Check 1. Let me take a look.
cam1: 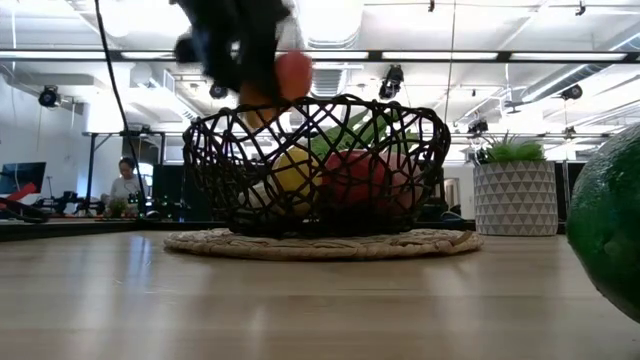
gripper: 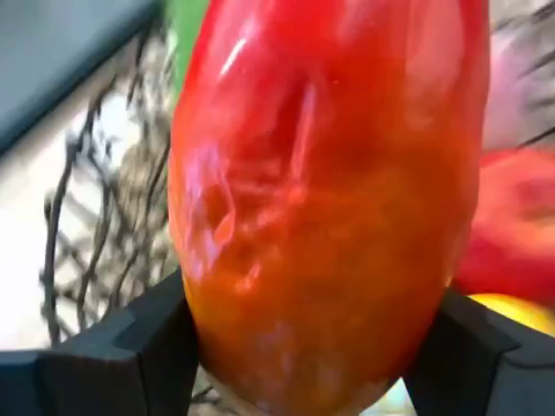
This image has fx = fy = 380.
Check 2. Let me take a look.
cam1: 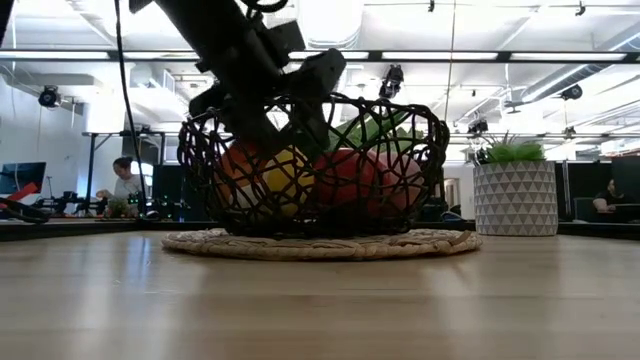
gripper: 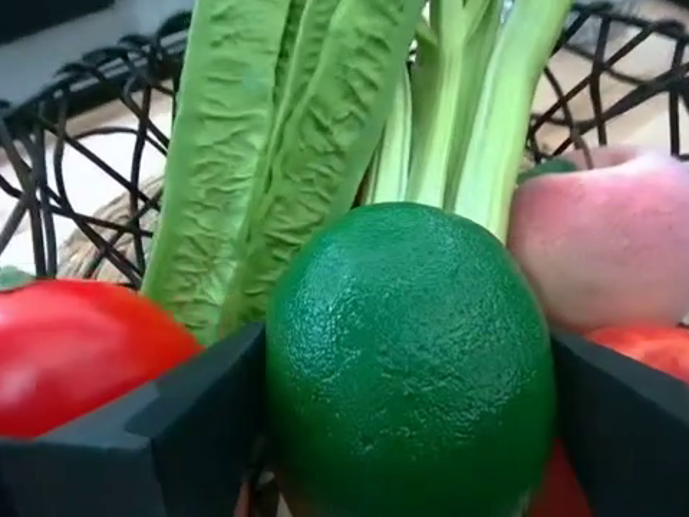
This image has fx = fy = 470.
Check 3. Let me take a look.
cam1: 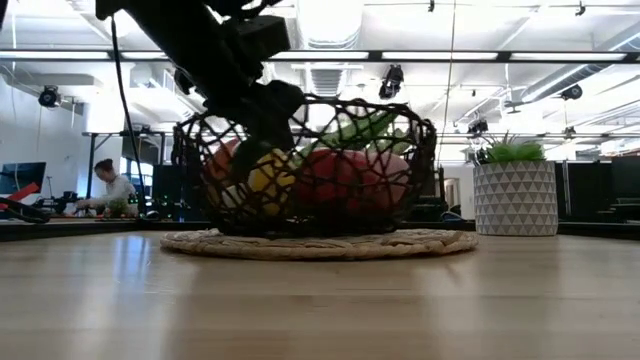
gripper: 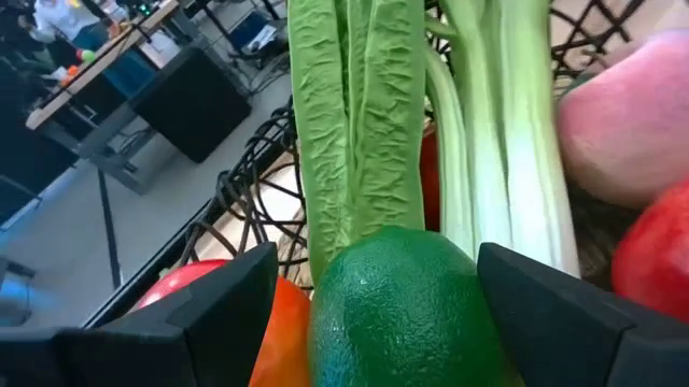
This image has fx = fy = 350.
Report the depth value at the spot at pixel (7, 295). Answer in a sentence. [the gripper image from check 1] The spot at pixel (7, 295) lies at roughly 12.0 inches from the camera.
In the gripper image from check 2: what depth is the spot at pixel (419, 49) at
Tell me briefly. The depth of the spot at pixel (419, 49) is 6.4 inches.
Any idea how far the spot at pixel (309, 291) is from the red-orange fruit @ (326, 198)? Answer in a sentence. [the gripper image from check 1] The 3D distance between the spot at pixel (309, 291) and the red-orange fruit @ (326, 198) comes to 0.6 inches.
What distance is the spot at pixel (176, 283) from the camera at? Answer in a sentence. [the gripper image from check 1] The distance between the camera and the spot at pixel (176, 283) comes out to 3.4 inches.
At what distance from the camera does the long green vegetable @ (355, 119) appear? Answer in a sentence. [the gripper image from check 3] The depth at the long green vegetable @ (355, 119) is 6.5 inches.
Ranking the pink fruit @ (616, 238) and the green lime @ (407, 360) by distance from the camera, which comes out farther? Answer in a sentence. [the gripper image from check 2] Between the pink fruit @ (616, 238) and the green lime @ (407, 360), the more distant from the lens is the pink fruit.
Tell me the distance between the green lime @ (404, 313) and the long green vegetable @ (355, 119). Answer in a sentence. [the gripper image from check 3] The segment joining the green lime @ (404, 313) and the long green vegetable @ (355, 119) has a length of 3.8 inches.
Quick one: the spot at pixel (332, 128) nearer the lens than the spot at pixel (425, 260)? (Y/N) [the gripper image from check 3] N.
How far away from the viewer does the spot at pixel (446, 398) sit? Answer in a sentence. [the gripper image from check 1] The spot at pixel (446, 398) is at a depth of 2.9 inches.
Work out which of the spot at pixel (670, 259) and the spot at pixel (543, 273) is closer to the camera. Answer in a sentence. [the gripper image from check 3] Of the spot at pixel (543, 273) and the spot at pixel (670, 259), the one nearer the lens is the spot at pixel (543, 273).
